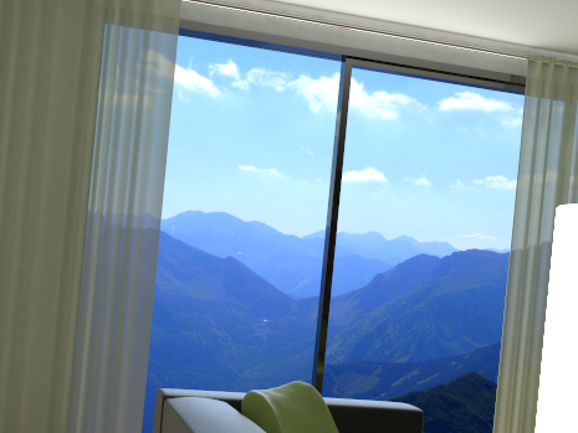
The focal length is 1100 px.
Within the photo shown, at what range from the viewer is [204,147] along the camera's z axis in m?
12.7

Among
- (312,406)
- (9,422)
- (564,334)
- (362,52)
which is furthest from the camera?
(362,52)

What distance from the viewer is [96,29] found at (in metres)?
6.20

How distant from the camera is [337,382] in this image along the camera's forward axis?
12810mm

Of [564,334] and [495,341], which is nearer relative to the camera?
[564,334]

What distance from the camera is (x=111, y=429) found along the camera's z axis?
6150mm

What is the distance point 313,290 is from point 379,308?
79 centimetres

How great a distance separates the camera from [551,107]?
679 cm

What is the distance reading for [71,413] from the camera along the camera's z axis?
20.2 ft

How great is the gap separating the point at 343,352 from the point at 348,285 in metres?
0.79

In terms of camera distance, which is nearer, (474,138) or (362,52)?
(362,52)

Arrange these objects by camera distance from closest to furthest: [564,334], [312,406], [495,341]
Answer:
[564,334]
[312,406]
[495,341]

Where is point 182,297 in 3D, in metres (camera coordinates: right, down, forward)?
(-1.19, 0.91, 12.59)

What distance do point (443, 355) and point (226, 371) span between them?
250 cm

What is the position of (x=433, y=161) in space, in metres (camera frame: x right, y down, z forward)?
(1.69, -0.64, 12.89)

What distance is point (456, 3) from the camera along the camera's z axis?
594 cm

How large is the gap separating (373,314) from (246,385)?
168cm

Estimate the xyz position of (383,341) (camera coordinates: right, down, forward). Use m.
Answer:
(1.10, 1.47, 12.81)

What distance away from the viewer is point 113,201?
6.19 metres

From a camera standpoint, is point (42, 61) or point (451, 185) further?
point (451, 185)

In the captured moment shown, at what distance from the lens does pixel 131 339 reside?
6192mm

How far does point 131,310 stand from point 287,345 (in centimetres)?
673

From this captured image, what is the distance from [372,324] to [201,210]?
7.72 ft
